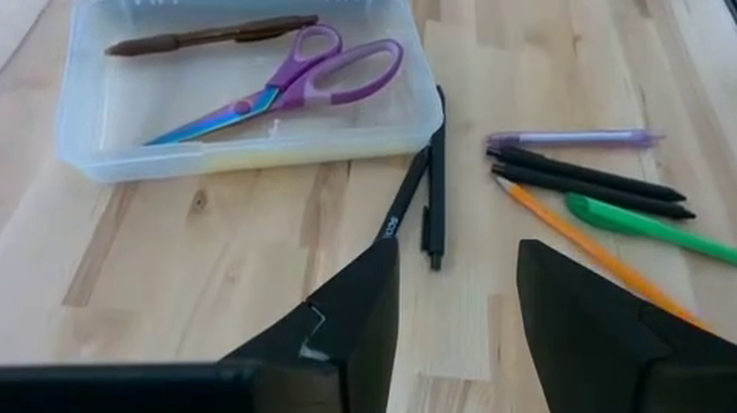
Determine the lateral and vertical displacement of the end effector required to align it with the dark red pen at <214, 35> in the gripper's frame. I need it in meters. left 0.149, then up 0.030
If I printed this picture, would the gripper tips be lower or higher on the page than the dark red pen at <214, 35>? lower
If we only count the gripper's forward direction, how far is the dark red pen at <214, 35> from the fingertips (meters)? 0.255
